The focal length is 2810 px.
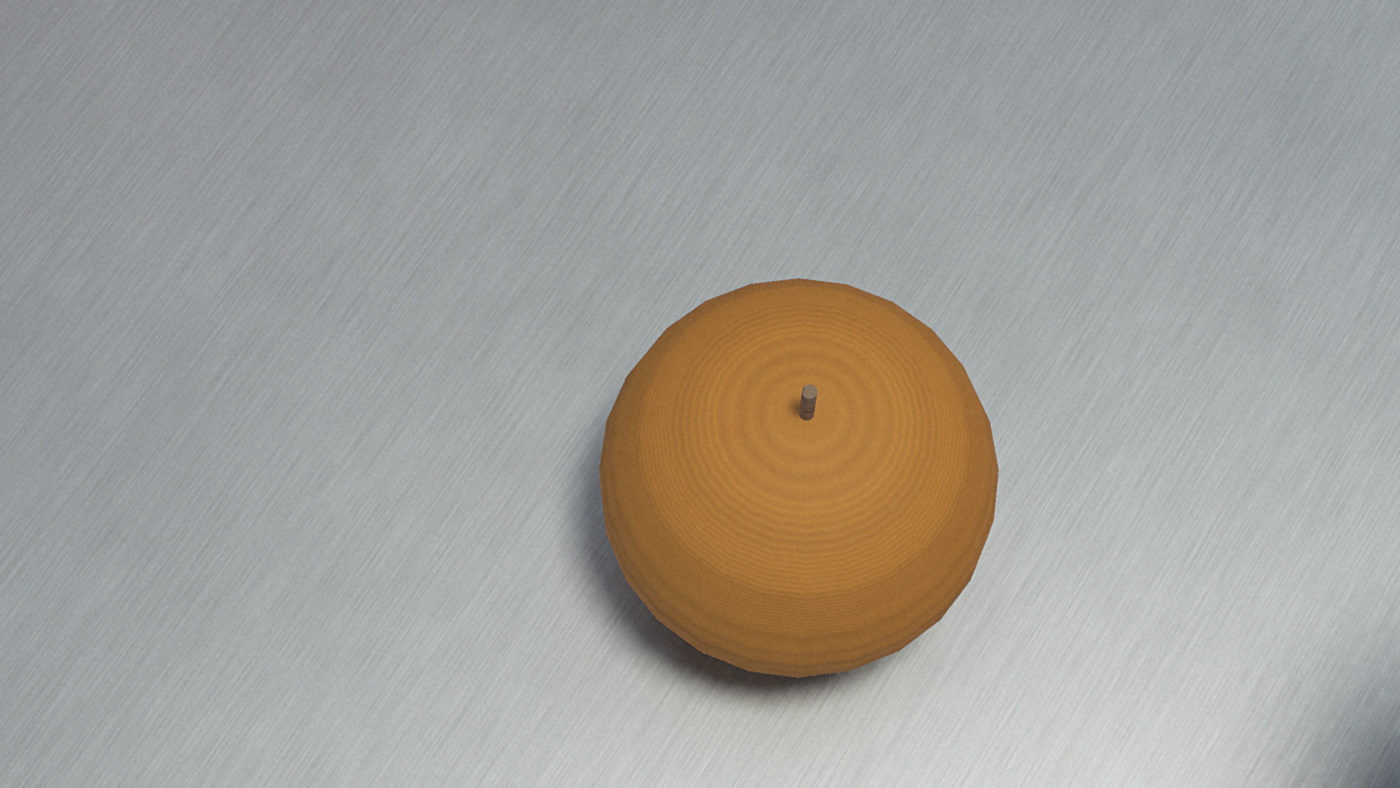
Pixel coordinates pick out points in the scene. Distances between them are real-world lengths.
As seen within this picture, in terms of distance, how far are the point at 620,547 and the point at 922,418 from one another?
5.7cm

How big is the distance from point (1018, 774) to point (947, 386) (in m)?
0.08

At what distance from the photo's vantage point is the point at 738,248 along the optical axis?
0.54 metres

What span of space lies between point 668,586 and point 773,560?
0.070ft

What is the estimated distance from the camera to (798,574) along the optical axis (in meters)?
0.46

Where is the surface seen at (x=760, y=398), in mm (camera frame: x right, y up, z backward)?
(10, -1, -464)

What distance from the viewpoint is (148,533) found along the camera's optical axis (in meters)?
0.52

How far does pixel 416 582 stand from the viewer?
20.39 inches

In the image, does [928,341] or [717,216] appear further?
[717,216]

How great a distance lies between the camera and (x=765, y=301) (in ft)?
1.57

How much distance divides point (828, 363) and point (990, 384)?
0.07 m

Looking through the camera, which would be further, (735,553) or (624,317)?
(624,317)

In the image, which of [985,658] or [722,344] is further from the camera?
[985,658]

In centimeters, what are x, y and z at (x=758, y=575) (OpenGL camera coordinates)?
(1.0, -3.0, -46.2)

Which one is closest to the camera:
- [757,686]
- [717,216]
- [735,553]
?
[735,553]

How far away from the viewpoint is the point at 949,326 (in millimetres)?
538

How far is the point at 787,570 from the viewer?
0.46 m

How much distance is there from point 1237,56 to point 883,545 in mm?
154

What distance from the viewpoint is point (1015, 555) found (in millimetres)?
521

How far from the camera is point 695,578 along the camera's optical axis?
46.8 centimetres

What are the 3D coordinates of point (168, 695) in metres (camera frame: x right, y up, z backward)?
(-0.096, -0.055, -0.510)

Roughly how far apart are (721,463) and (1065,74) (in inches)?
5.48

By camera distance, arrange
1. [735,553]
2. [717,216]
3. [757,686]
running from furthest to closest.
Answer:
[717,216] > [757,686] > [735,553]
